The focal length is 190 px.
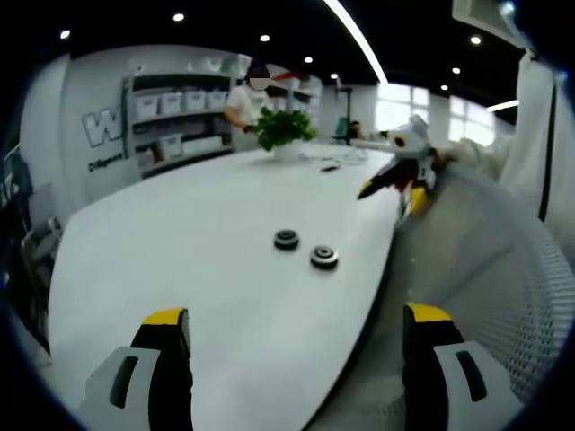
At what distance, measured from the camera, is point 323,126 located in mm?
4773

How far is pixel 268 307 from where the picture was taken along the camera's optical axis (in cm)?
21.7

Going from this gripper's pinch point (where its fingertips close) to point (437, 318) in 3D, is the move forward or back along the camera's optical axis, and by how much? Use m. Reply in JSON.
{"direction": "back", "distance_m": 0.045}

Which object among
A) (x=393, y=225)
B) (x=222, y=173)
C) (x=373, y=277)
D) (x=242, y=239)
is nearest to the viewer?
(x=373, y=277)

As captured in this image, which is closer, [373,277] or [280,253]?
[373,277]

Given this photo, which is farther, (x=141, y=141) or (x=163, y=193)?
(x=141, y=141)

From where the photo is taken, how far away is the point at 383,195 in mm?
568

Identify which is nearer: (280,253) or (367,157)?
(280,253)

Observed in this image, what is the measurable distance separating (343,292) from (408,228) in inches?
9.42

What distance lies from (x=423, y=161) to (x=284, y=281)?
0.321 metres

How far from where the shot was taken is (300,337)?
0.181 metres

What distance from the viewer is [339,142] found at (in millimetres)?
2101

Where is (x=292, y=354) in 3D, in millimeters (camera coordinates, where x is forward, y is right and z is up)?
(162, 0, -138)

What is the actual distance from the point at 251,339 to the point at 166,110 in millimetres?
2407

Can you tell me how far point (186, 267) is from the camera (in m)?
0.273

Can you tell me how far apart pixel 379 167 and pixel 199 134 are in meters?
2.729

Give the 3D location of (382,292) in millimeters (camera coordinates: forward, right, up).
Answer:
(253, 136, -109)

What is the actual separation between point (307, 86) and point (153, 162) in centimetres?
364.1

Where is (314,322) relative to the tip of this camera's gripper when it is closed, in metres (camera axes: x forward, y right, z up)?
(0.082, 0.021, -0.060)

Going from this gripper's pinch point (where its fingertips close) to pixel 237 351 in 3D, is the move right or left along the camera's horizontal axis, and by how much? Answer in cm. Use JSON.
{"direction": "left", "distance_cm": 6.1}

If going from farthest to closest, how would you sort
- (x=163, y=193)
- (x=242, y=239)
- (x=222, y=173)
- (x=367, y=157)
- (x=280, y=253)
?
1. (x=367, y=157)
2. (x=222, y=173)
3. (x=163, y=193)
4. (x=242, y=239)
5. (x=280, y=253)

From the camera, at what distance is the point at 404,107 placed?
11.741 feet

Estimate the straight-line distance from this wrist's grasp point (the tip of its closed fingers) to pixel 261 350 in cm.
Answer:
9.8

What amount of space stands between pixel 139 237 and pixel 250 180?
460 millimetres

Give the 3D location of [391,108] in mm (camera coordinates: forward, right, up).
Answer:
(3785, 2521, 2869)

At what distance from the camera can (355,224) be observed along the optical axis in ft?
1.324

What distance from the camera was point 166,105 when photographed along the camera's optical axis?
153.2 cm
